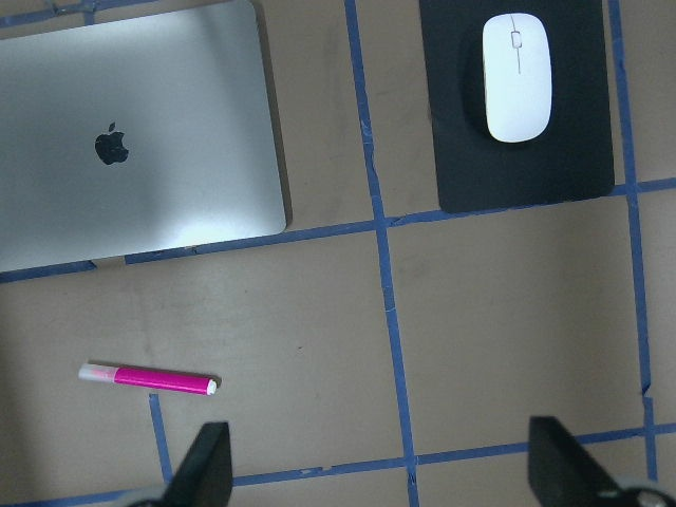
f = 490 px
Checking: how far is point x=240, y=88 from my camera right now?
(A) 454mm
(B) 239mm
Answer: (A) 454mm
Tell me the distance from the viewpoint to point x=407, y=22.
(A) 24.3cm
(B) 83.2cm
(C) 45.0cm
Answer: (C) 45.0cm
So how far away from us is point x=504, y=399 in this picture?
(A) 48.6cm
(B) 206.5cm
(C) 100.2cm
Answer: (A) 48.6cm
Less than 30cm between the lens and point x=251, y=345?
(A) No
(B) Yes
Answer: (A) No
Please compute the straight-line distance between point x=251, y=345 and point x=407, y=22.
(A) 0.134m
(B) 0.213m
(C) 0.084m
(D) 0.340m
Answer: (D) 0.340m
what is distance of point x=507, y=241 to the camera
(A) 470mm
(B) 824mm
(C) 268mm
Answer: (A) 470mm
